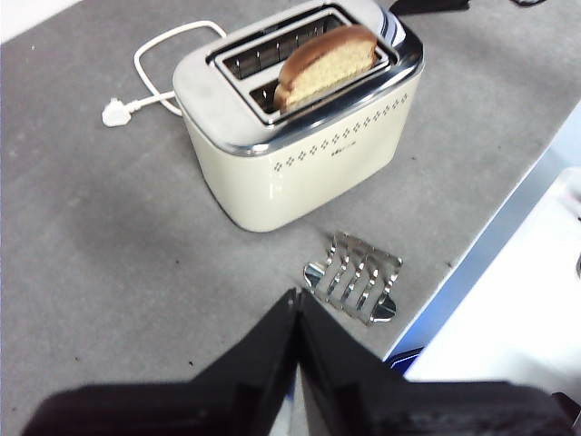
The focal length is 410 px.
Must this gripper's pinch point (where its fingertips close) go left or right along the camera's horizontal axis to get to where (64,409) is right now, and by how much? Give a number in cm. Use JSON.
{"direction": "left", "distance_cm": 3.0}

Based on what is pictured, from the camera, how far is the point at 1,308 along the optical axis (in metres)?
0.47

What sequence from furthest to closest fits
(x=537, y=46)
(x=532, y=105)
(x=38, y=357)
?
(x=537, y=46) → (x=532, y=105) → (x=38, y=357)

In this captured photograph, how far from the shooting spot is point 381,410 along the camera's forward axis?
53mm

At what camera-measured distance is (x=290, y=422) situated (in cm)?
42.0

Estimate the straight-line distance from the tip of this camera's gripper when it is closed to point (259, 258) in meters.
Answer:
0.38

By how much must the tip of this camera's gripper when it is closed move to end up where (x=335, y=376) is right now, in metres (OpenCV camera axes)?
(0.008, 0.004, -0.052)

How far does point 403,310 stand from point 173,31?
1.904 ft

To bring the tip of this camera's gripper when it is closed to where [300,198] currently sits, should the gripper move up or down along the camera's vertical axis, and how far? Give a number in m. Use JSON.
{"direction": "up", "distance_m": 0.050}

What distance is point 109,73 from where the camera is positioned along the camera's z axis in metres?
0.66

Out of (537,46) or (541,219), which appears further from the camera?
(537,46)

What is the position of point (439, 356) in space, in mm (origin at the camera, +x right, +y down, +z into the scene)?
(156, 151, 453)

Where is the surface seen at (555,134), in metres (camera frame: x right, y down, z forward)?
(0.374, -0.122, 0.602)

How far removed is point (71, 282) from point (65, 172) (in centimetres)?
16.5

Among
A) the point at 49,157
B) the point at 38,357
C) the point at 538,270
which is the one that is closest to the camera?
the point at 38,357

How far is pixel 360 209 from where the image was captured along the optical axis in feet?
1.77

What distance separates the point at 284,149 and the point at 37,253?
350mm

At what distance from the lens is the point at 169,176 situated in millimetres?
562

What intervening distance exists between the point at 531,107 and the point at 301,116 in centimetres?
43.7

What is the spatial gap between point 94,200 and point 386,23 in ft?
1.37

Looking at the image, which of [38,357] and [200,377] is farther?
[38,357]

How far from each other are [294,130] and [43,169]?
1.305ft

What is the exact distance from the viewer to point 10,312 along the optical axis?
47.2cm

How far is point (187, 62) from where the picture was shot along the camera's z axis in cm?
40.8

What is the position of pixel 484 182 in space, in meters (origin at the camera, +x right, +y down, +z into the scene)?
(0.254, -0.050, 0.561)

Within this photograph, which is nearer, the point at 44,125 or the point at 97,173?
the point at 97,173

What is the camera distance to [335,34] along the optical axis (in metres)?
0.38
